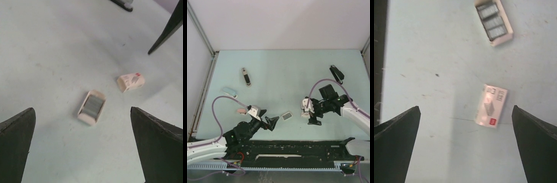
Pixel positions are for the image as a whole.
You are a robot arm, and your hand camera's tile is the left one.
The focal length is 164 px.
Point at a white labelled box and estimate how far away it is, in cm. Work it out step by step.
Pixel: (131, 81)
Edges: (118, 85), (144, 77)
Size in the image = √((144 − 118)² + (85 − 77)²) = 27 px
True size ≈ 5.9 cm
Depth = focal length × true size / size in the image = 164 × 5.9 / 27 = 35.8 cm
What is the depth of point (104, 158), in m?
0.247
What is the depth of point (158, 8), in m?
0.651
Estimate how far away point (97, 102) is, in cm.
29.7
